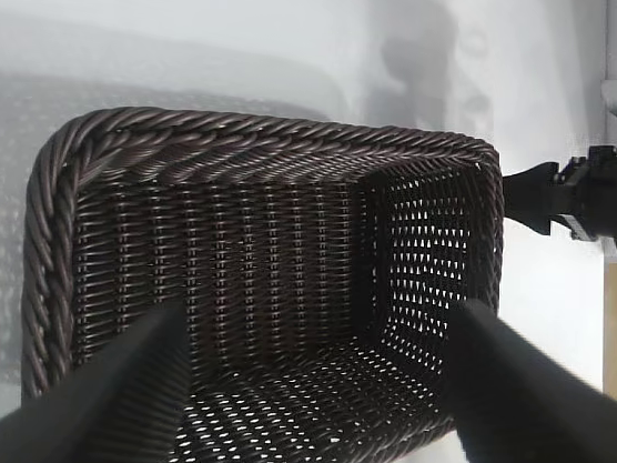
**The spot at pixel (435,419) and the spot at pixel (49,227): which of them is farther from the lens?**
the spot at pixel (435,419)

**What is the distance between the spot at pixel (362,450) and the spot at pixel (129,343), measured point to point? Roughly is fine.**
approx. 0.24 metres

**I need the actual distance from the spot at pixel (179,220) to the spot at pixel (584,114), not the on-screen one. Roughly is fine.**
approx. 0.52 metres

**Depth estimate for the spot at pixel (129,343), please. Roughly is fine.**
approx. 0.10 metres

**What's the straight distance from the spot at pixel (343,201) over to the spot at pixel (49,227)? Roughly is fine.**
approx. 0.23 metres

**Which is the closer of the two, the spot at pixel (584,114) or the spot at pixel (179,220)?**
the spot at pixel (179,220)

**What's the range from the camera to the spot at pixel (343,201)? Roughly is fine.**
approx. 0.40 metres

**Estimate how far from the lens the spot at pixel (362,450) is. Roughly is fine.**
approx. 0.31 metres

